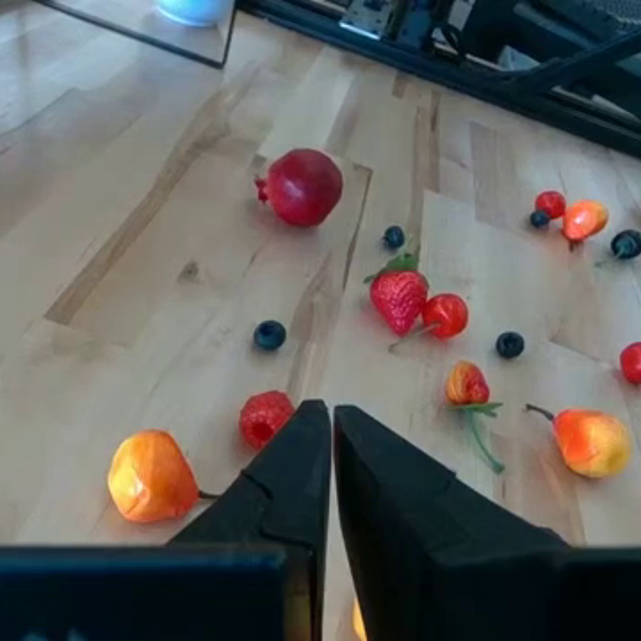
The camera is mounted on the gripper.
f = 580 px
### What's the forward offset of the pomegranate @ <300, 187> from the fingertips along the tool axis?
About 272mm along the axis.

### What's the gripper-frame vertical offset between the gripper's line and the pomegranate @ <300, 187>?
Jog 13mm up.

